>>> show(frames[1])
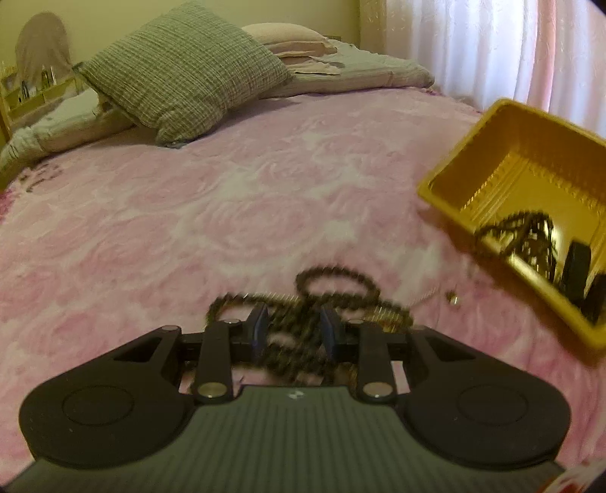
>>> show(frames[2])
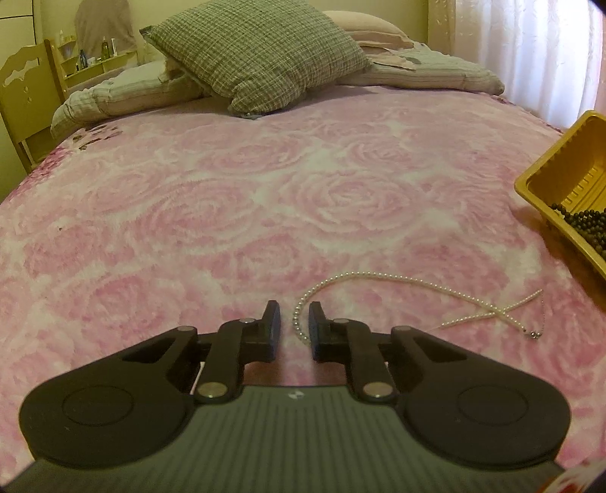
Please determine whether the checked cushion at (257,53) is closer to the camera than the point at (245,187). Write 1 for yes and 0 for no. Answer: 0
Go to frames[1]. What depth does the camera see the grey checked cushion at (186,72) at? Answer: It's roughly 48 cm from the lens.
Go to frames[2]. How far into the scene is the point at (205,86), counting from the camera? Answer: 50 cm, roughly.
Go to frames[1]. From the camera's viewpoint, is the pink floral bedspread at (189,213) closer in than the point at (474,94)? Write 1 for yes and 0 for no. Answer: 1
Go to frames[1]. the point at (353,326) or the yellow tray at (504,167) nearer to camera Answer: The point at (353,326) is closest.
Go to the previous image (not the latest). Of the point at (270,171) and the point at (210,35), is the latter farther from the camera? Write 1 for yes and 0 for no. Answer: 1
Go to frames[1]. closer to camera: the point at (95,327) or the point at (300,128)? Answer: The point at (95,327) is closer.
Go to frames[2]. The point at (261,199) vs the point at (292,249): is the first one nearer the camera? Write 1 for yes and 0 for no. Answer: 0
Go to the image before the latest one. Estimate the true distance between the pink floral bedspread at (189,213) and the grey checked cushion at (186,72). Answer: Around 37 cm, point to point.
